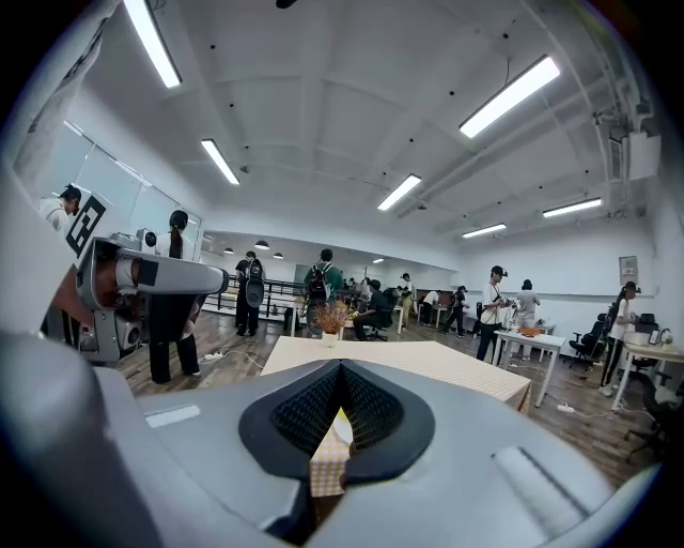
Looking through the camera, the surface at [487, 222] is about 339 cm away.
The surface at [370, 273] sits 599 cm from the camera.
The image puts the surface at [363, 135] at a depth of 221 cm.
Measured point to point, the surface at [370, 273] and the surface at [487, 222] are 414 cm apart.
The estimated depth of the surface at [247, 168] from the camera is 210 cm.
Comparing how far the surface at [341, 259] and the surface at [290, 236] are from the camera, the nearer is the surface at [290, 236].
Along the camera's viewing axis, the surface at [369, 195] is 388 cm out.
